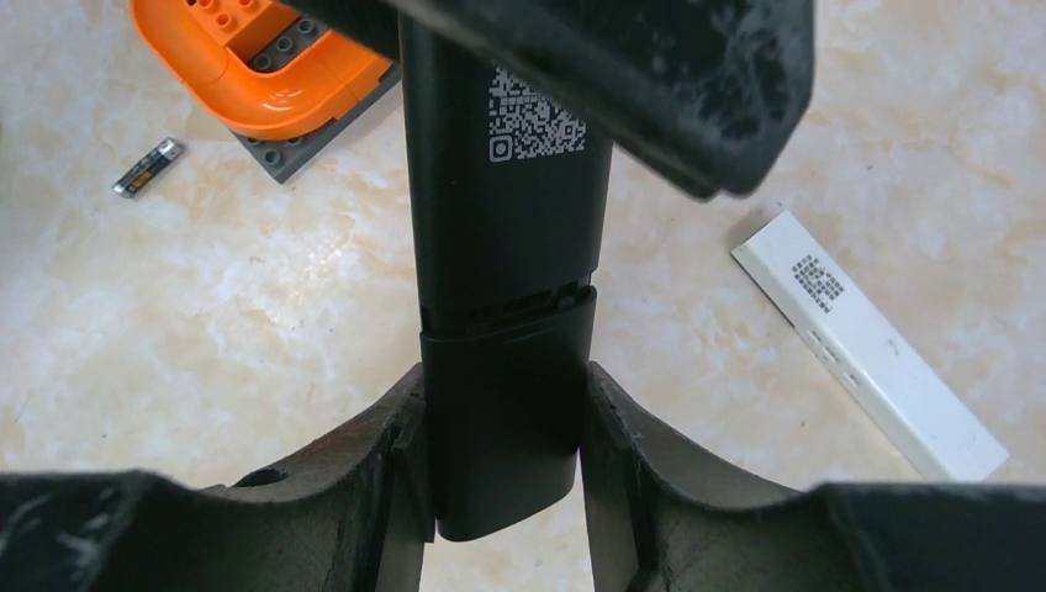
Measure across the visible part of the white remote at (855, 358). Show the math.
True span ≈ 3.5 cm
Endpoints: (836, 376), (892, 326)
Span in the image = √((892 - 836)² + (376 - 326)²) = 75 px
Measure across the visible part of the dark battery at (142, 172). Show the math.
True span ≈ 4.3 cm
Endpoints: (118, 194), (178, 141)
Span in the image = √((178 - 118)² + (194 - 141)²) = 80 px
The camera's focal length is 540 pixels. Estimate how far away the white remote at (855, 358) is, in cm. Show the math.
Distance = focal length · true span / span in the image = 540 · 3.5 / 75 = 25.2 cm
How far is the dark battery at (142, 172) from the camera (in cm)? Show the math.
Distance = focal length · true span / span in the image = 540 · 4.3 / 80 = 29.0 cm
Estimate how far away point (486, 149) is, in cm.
8.9
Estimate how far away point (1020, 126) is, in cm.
29.1
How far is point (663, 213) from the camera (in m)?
0.290
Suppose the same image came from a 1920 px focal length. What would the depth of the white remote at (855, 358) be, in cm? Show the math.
Distance = focal length · true span / span in the image = 1920 · 3.5 / 75 = 89.6 cm
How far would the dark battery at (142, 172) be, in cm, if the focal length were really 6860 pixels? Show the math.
Distance = focal length · true span / span in the image = 6860 · 4.3 / 80 = 368.7 cm
